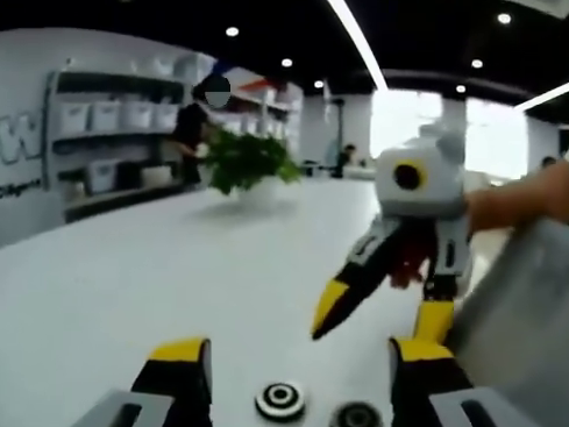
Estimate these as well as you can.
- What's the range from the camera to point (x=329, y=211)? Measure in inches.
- 35.3 inches
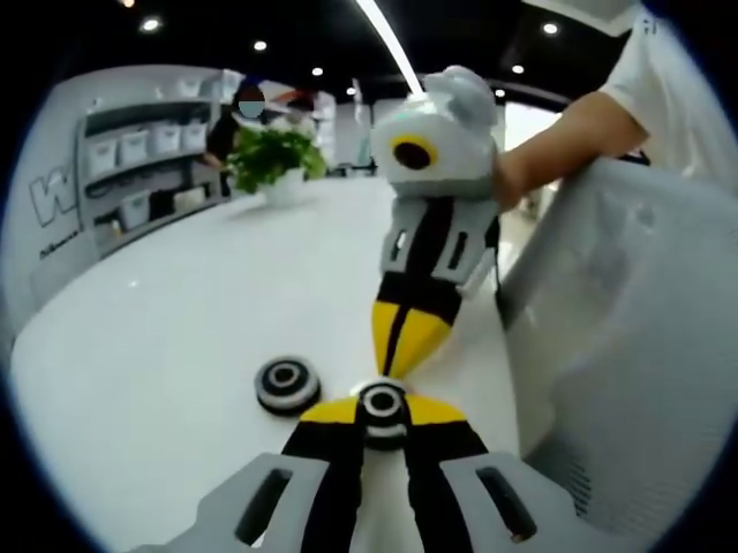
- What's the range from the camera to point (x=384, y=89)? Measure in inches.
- 160.1 inches
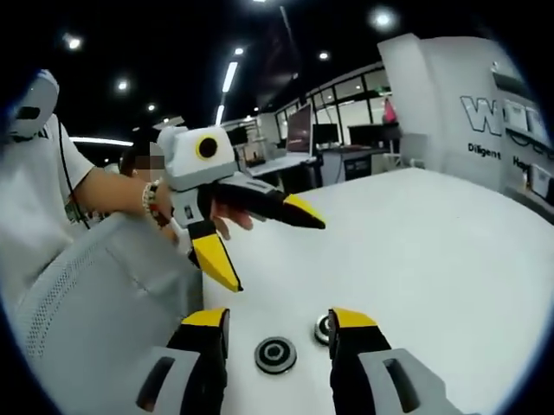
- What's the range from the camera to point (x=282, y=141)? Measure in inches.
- 195.9 inches
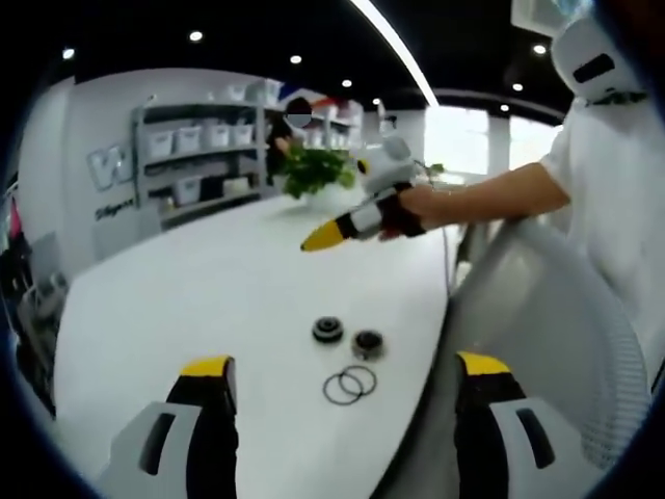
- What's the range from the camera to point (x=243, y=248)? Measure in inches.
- 24.1 inches
